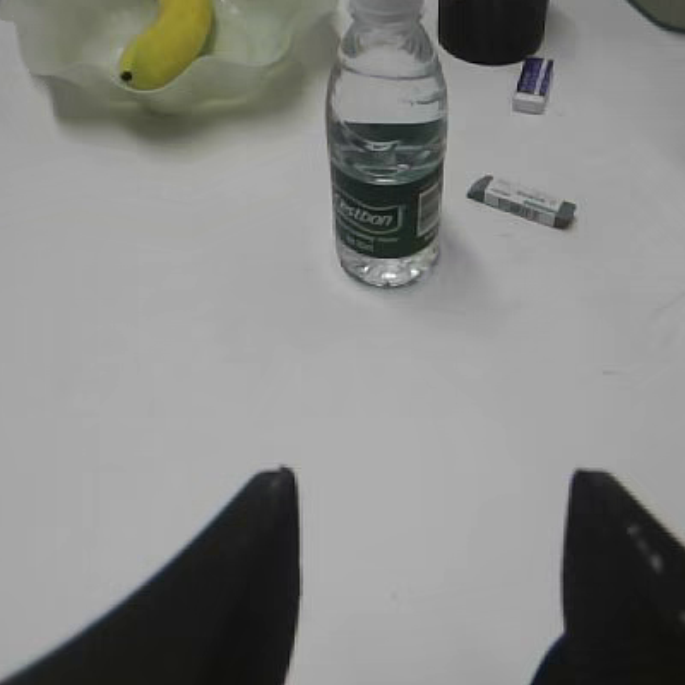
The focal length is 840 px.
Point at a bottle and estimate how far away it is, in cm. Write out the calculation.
Pixel: (386, 131)
Endpoints: (327, 119), (447, 119)
Size in the image = 447 - 327 = 120 px
True size ≈ 5.4 cm
Distance = focal length · true size / size in the image = 840 · 5.4 / 120 = 37.8 cm
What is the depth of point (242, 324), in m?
0.440
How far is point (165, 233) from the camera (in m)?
0.481
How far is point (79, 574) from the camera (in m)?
0.355
